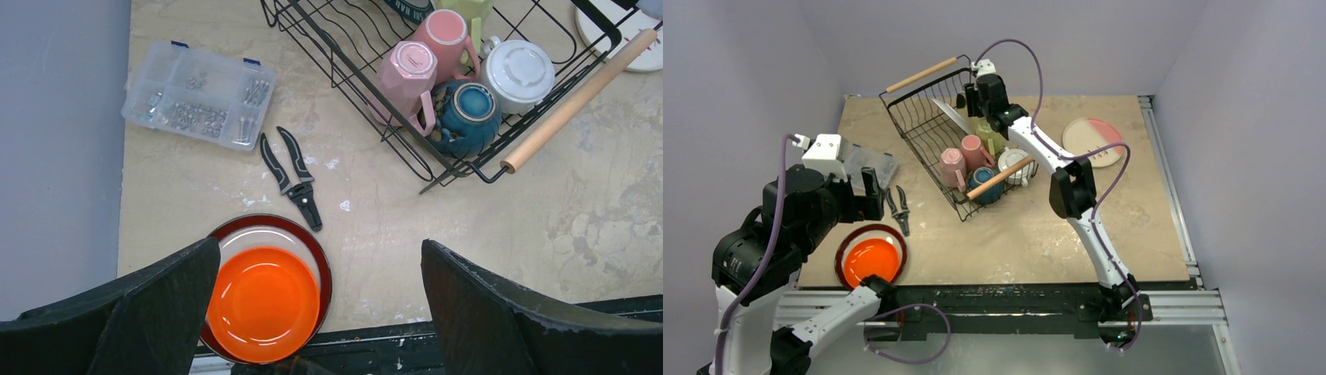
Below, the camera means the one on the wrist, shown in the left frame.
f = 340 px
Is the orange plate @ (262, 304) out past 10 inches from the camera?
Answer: yes
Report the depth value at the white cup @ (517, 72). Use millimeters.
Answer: Around 498 millimeters.
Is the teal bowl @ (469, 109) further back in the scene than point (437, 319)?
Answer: yes
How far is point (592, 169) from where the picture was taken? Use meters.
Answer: About 0.553 meters from the camera.
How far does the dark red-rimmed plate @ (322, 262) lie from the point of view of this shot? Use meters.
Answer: Somewhere near 0.482 meters.
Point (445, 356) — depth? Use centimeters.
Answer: Approximately 11.6 centimeters.
